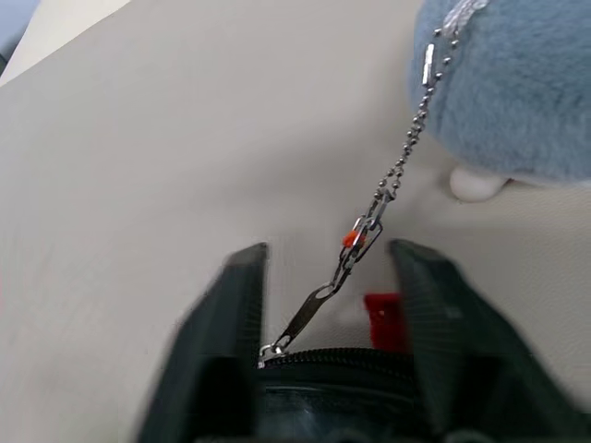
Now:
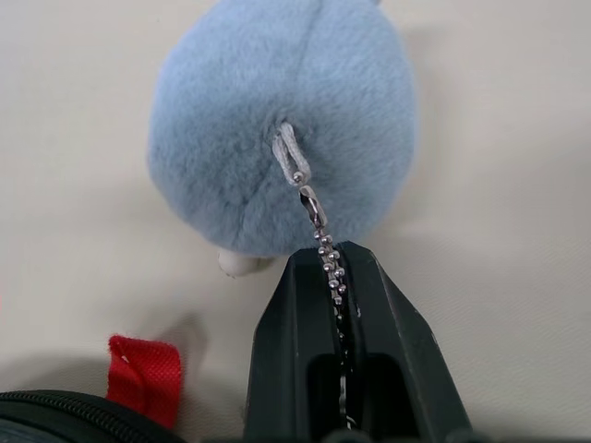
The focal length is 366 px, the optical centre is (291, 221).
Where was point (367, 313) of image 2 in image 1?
on the gripper
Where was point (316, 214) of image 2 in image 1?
moved
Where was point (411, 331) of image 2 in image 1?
on the gripper
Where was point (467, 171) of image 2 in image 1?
out of view
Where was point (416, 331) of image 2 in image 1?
on the gripper
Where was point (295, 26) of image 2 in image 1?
out of view
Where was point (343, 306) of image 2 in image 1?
on the gripper
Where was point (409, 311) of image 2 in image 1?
on the gripper
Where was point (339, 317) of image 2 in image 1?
on the gripper
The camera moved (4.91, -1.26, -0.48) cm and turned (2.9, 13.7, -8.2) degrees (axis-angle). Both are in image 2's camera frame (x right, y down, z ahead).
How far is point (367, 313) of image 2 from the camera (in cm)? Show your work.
In image 1: it moves with the camera, so can't triangulate
Depth by eye ≈ 6.5 cm
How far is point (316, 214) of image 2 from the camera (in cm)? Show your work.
In image 1: it moved, so can't triangulate
Depth by eye ≈ 7.7 cm
